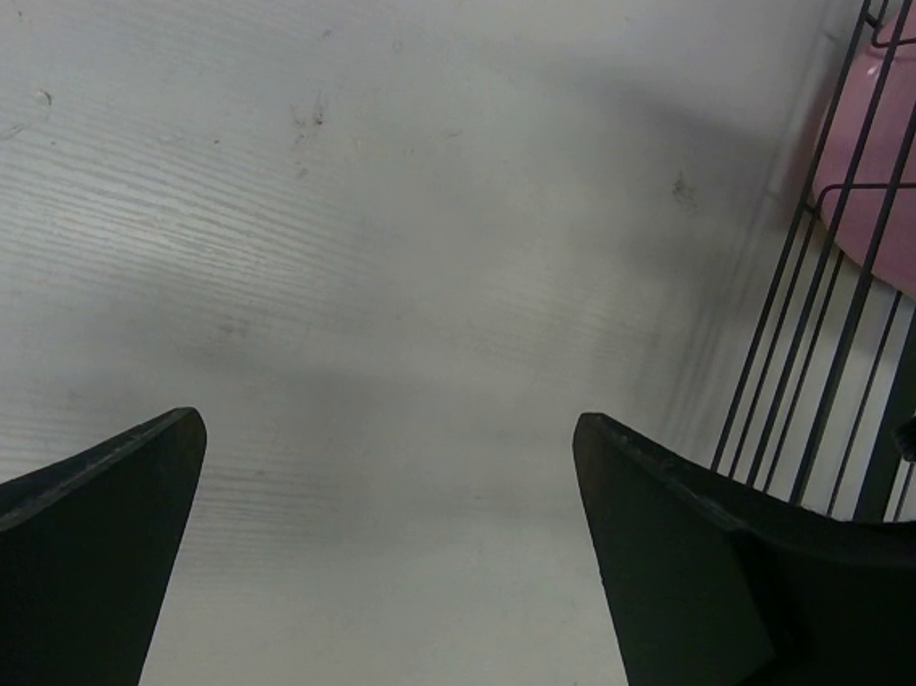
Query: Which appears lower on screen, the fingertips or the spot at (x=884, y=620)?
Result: the spot at (x=884, y=620)
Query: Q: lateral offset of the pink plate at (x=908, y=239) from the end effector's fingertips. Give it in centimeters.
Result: 29 cm right
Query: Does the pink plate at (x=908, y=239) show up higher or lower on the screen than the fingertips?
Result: higher
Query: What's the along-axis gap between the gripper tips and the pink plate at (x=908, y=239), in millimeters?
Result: approx. 192 mm
